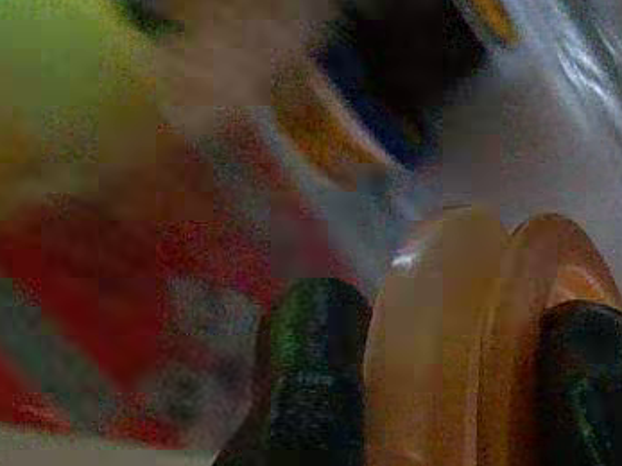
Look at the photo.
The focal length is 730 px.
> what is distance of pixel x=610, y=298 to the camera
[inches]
Estimated at 4.6 inches.
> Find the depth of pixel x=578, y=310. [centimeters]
Depth: 8.4 centimeters.
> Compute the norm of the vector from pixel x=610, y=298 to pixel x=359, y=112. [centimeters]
The distance is about 30.2 centimeters.
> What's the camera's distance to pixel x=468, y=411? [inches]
Roughly 2.8 inches from the viewpoint.
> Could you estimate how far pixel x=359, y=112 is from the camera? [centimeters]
Roughly 40.9 centimeters from the viewpoint.
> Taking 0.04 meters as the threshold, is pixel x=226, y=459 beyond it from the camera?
yes
